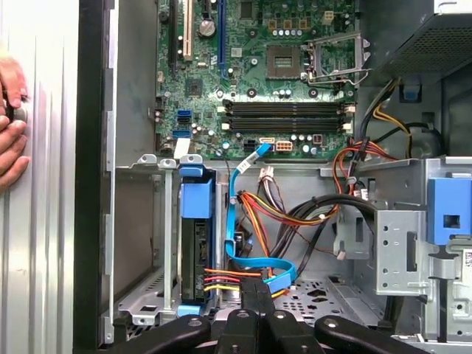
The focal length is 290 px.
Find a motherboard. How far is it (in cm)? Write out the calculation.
Position in the image: (254, 73)
Opposite edges: (156, 80), (358, 80)
Apparent span = 358 - 156 = 202 px
True span ~ 24.3 cm
Depth = focal length * true span / apparent span = 290 * 24.3 / 202 = 34.9 cm
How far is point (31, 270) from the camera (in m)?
0.39
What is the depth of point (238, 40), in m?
0.36
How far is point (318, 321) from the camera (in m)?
0.11
